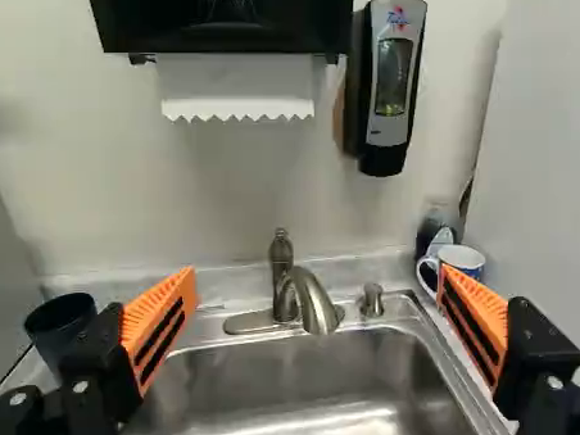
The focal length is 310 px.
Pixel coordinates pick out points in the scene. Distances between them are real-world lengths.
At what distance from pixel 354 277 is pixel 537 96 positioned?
0.507 meters

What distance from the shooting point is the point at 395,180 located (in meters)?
0.670

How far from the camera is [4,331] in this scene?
1.867ft

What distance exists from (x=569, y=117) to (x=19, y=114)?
893mm

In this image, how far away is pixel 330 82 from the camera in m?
0.578

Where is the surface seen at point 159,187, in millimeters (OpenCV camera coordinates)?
(-264, -61, 650)

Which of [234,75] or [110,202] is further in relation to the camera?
[110,202]

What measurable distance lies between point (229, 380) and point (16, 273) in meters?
0.442

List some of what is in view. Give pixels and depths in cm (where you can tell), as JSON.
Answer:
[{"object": "soap dispenser", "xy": [392, 76], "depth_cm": 49.3}, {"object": "blue-and-white mug", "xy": [460, 258]}, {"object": "sink", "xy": [291, 409], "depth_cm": 67.8}, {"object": "faucet", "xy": [312, 299], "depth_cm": 44.1}]

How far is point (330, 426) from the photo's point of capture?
65.8cm

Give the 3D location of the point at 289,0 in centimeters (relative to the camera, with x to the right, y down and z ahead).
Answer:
(-0.1, -24.7, 33.9)

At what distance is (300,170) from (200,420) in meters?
0.561

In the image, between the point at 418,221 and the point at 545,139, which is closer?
the point at 545,139

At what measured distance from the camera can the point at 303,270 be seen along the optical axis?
500mm

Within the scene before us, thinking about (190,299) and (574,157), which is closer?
(190,299)

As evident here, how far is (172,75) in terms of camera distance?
1.297ft

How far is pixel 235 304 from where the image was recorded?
73.2 cm

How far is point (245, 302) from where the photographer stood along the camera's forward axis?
0.736 meters
